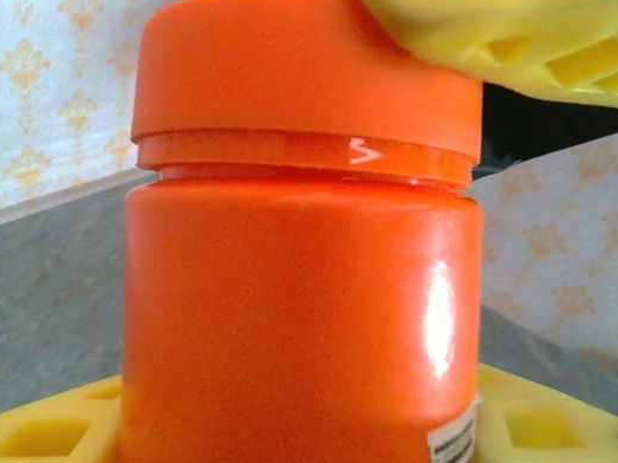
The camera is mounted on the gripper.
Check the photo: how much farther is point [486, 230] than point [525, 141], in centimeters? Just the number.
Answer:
55.3
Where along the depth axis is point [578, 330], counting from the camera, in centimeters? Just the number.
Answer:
66.6
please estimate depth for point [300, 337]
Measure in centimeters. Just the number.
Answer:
4.9
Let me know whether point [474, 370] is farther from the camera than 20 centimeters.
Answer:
no
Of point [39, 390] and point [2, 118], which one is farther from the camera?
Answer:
point [2, 118]
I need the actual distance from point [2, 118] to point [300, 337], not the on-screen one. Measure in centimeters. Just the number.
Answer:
57.2
